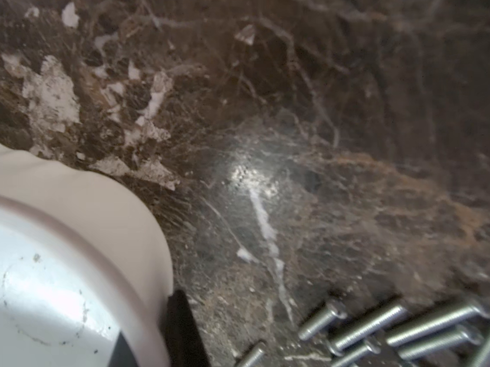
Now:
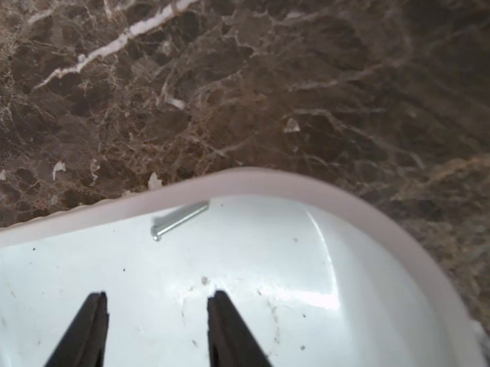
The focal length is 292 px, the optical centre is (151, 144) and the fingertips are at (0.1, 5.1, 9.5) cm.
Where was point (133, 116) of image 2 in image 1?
out of view
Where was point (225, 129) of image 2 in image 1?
out of view
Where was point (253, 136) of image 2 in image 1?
[200, 22]
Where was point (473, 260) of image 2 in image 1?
[313, 229]
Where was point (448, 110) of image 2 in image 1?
[401, 108]
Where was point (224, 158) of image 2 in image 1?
[156, 31]
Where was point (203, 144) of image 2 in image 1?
out of view
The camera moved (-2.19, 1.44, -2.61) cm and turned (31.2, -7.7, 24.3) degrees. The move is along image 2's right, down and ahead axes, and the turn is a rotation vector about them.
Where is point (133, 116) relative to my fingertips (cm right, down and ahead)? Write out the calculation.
In image 1: out of view, so can't triangulate
Estimated depth ~ 15.6 cm
Right of the camera = (x - centre x) * depth / focal length = (133 - 151) * 15.6 / 292 = -1.0 cm
Down from the camera = (y - centre y) * depth / focal length = (116 - 144) * 15.6 / 292 = -1.5 cm
From the fingertips = (right, down, depth) - fingertips = (-1.0, -1.5, 15.6) - (0.1, 5.1, 9.5) = (-1.1, -6.6, 6.1) cm
Would closing now pinch that exact spot? no
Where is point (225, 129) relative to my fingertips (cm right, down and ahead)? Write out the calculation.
In image 1: out of view, so can't triangulate
Estimated depth ~ 14.1 cm
Right of the camera = (x - centre x) * depth / focal length = (225 - 151) * 14.1 / 292 = 3.6 cm
Down from the camera = (y - centre y) * depth / focal length = (129 - 144) * 14.1 / 292 = -0.7 cm
From the fingertips = (right, down, depth) - fingertips = (3.6, -0.7, 14.1) - (0.1, 5.1, 9.5) = (3.5, -5.8, 4.6) cm
Would closing now pinch that exact spot? no
